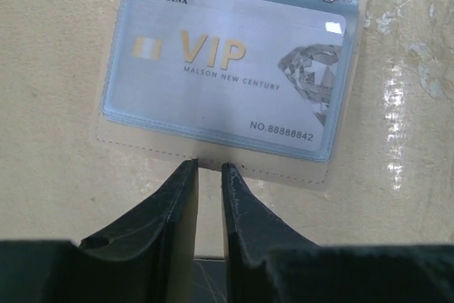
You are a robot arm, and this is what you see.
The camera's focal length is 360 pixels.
The distance from the camera to the silver VIP card at (231, 62) is 0.150 m.
Measured sideways from the fingers, the position of the silver VIP card at (231, 62) is 0.009 m right.
